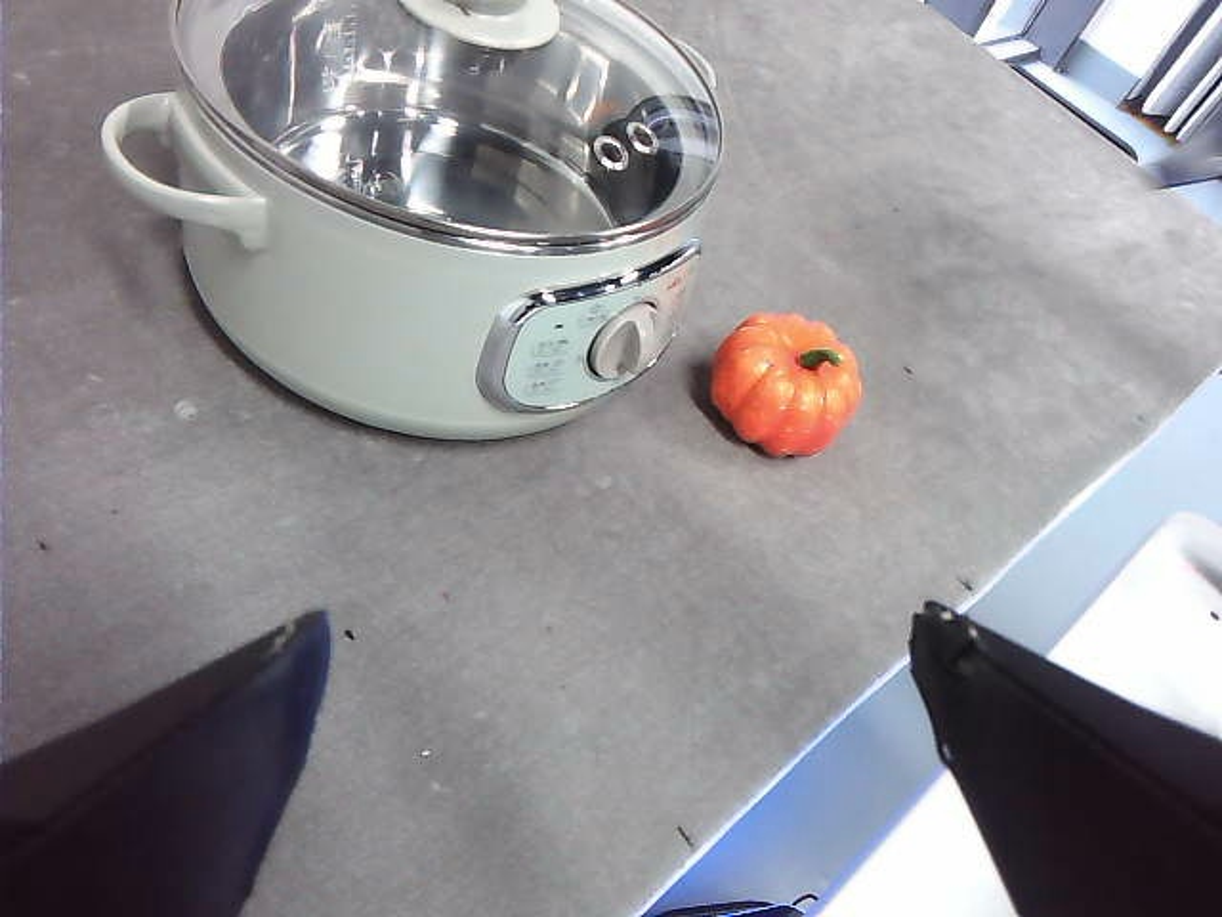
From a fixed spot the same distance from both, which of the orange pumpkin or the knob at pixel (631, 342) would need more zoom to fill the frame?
the knob
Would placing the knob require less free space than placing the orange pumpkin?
yes
